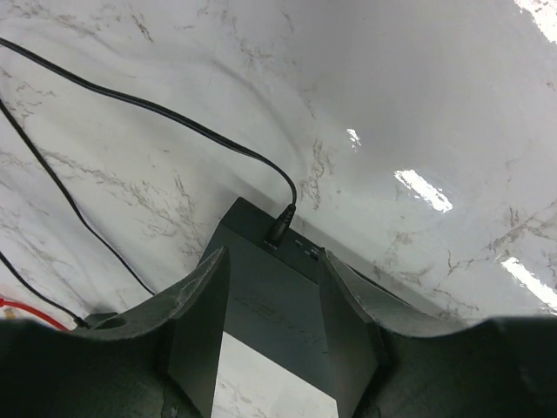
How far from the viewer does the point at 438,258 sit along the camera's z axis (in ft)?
0.574

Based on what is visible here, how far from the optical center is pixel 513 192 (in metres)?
0.142

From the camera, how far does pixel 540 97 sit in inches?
4.71

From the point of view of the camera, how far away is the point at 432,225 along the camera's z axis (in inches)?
6.49

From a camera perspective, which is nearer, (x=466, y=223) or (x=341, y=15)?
(x=341, y=15)

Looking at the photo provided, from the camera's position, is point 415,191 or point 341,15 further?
point 415,191

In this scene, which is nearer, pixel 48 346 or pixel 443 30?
pixel 48 346

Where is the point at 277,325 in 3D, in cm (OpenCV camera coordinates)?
(0.0, 7.4, 21.7)

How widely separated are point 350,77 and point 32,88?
191mm

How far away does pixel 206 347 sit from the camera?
10.0 centimetres

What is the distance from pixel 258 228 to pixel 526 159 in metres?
0.125

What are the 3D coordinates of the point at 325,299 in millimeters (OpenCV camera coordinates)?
(18, 33, 127)

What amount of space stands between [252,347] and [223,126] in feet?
0.524

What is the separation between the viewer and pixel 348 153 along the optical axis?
6.22 inches

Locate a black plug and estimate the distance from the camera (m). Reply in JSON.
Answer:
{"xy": [280, 228], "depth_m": 0.177}

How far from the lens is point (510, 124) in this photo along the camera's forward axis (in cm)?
12.8

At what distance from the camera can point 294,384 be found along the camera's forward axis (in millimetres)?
311

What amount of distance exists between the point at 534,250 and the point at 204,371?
0.152m
